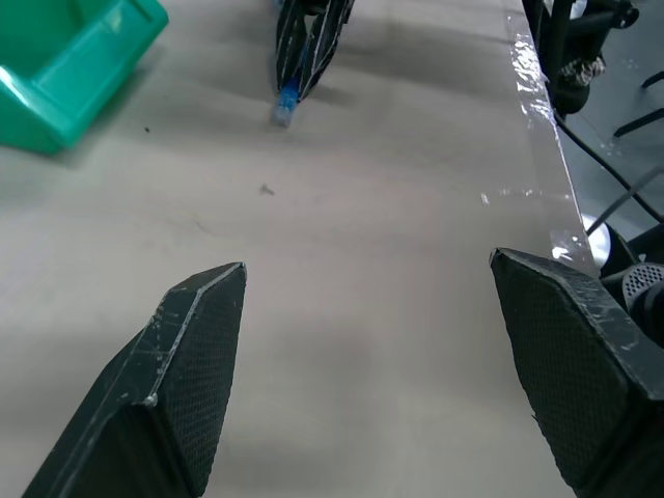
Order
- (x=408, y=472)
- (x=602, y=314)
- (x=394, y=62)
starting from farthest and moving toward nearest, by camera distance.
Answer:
(x=394, y=62) → (x=408, y=472) → (x=602, y=314)

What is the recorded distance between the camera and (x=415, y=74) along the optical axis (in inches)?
10.62

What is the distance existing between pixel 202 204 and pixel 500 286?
146 mm

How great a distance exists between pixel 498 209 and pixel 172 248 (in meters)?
0.162

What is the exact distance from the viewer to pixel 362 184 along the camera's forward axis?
213mm

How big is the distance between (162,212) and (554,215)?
0.199m

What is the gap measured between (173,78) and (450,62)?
18.4 cm

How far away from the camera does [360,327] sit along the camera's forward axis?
16.0cm

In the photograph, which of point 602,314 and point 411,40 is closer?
point 602,314

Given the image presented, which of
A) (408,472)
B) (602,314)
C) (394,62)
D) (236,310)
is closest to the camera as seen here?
(602,314)

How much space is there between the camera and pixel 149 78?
0.241 metres

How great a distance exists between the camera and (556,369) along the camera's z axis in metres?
0.073

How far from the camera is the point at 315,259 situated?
183 millimetres

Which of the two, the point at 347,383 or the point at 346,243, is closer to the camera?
the point at 347,383

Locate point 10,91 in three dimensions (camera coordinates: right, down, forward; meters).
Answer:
(-0.132, -0.066, 0.166)

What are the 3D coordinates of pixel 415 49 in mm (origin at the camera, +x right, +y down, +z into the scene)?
(59, -142, 285)

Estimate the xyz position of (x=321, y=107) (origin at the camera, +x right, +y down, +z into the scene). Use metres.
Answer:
(-0.007, -0.085, 0.241)

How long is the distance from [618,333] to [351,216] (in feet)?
0.474

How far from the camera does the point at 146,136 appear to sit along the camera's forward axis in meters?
0.219

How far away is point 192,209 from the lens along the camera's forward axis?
195 mm

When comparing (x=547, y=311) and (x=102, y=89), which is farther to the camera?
(x=102, y=89)

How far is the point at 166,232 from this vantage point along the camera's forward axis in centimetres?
18.5

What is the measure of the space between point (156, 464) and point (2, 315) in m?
0.137
